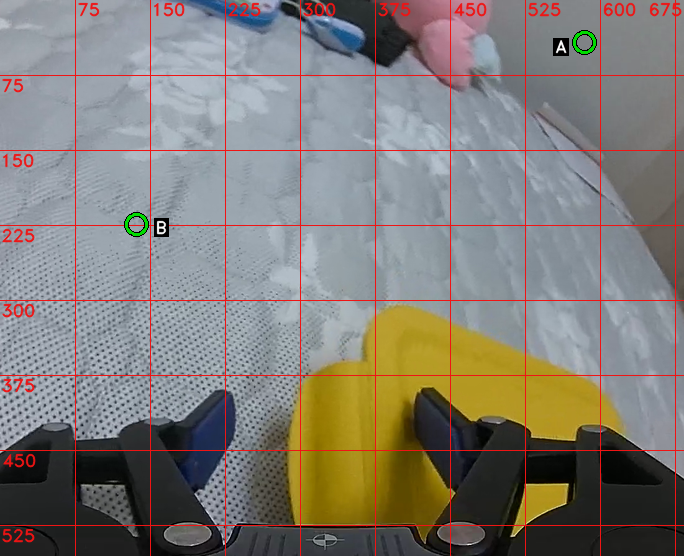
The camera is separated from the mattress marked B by 22.4 centimetres.
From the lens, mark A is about 97.0 centimetres away.
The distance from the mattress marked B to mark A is 119.7 centimetres.
